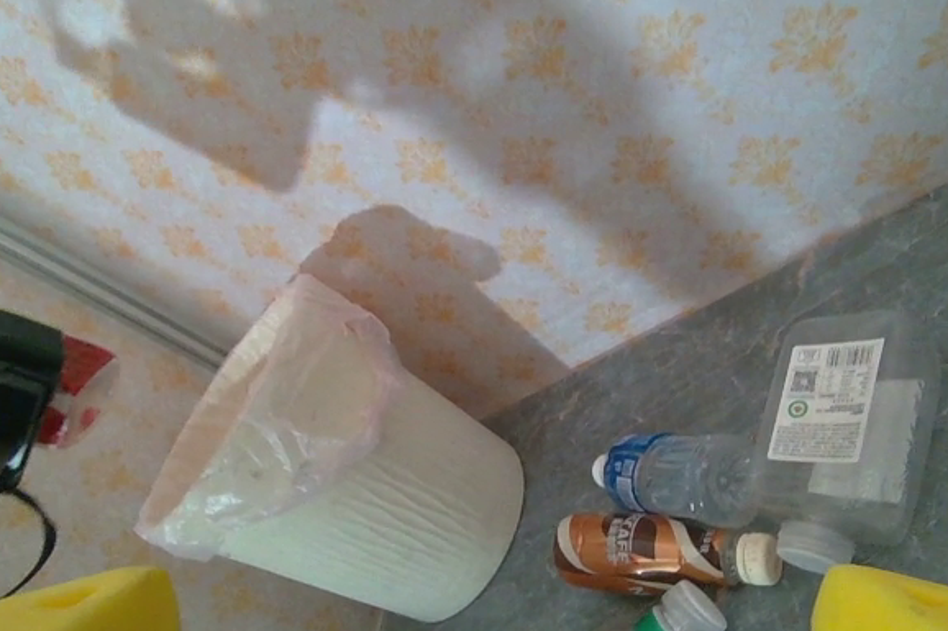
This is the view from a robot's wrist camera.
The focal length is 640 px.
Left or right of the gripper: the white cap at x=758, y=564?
right
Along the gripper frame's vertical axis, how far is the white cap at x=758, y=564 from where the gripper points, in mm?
down: 221 millimeters
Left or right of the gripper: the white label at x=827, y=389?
right
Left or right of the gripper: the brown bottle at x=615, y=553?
right
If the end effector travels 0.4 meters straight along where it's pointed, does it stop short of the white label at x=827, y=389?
nope
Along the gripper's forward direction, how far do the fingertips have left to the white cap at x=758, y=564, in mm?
234 millimeters
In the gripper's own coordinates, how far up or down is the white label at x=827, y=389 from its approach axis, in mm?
down: 124 millimeters
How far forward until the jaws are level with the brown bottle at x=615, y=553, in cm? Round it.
28 centimeters
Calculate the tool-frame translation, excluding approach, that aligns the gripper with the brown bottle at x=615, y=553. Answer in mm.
right: 88 millimeters, down: 258 millimeters
